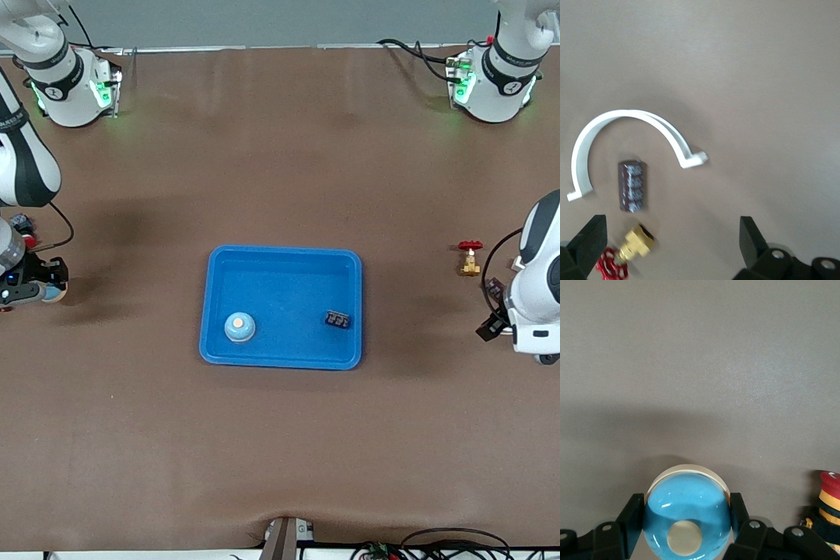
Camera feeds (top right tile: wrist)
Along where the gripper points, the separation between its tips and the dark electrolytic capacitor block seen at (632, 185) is 4 inches.
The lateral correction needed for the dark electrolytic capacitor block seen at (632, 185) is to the left.
